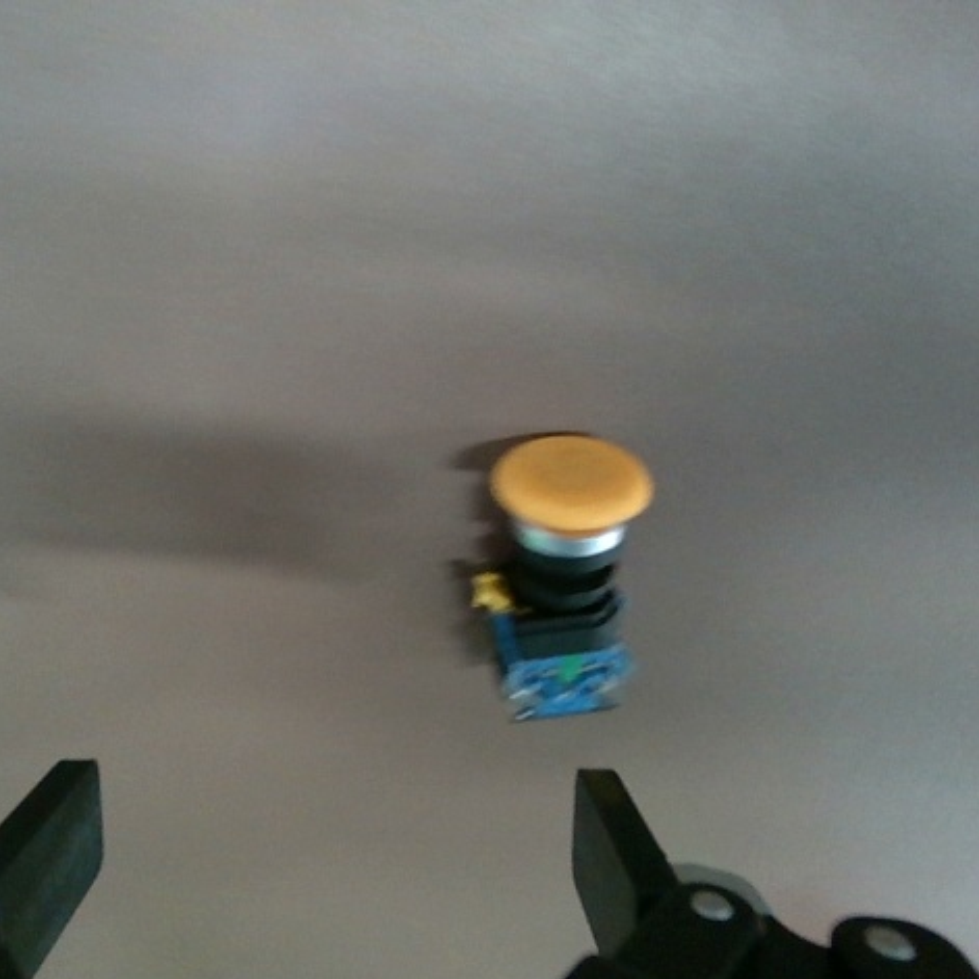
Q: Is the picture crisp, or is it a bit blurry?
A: A bit blurry and grainy
Q: How far is the button at pixel (566, 572) beyond where the jaws currently end, along the gripper axis, in centimeters? Just the number.
A: 4.9
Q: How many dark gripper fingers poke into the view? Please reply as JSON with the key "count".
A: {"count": 2}
Q: Please report the left/right offset of the button at pixel (566, 572) from the gripper. Give it in centimeters.
A: 5.6 right
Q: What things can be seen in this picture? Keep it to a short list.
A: A push button switch, two gripper fingers, a plain grey surface
